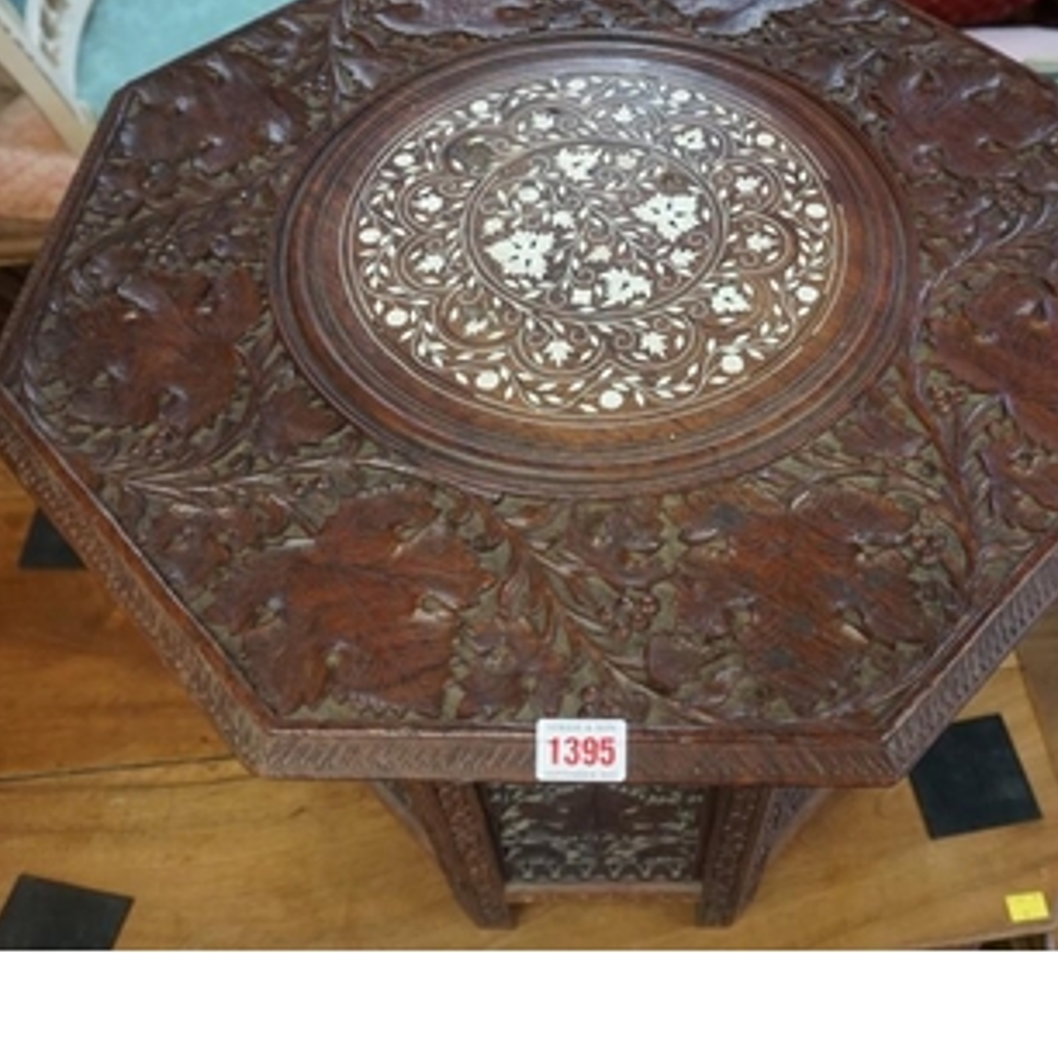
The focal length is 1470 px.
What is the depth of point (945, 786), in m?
0.866
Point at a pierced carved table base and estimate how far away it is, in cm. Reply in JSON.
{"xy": [599, 841], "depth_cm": 75.3}
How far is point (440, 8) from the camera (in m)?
0.825
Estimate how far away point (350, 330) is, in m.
0.677
